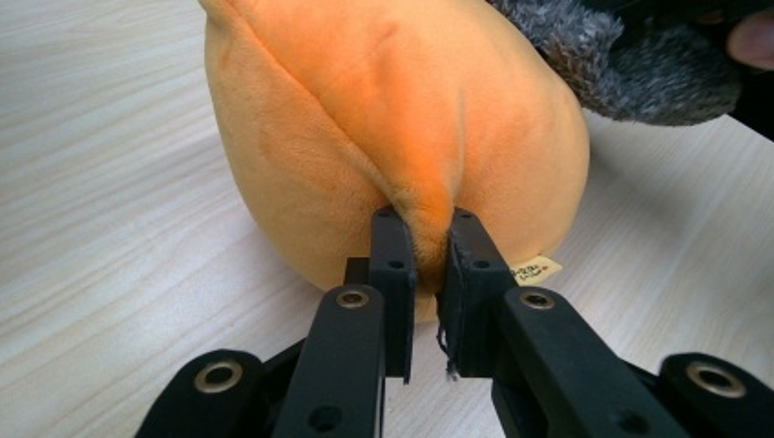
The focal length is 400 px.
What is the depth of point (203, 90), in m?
0.22
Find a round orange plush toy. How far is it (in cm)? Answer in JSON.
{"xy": [393, 128], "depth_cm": 8.9}
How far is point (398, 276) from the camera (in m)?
0.08
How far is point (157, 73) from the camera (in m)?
0.22
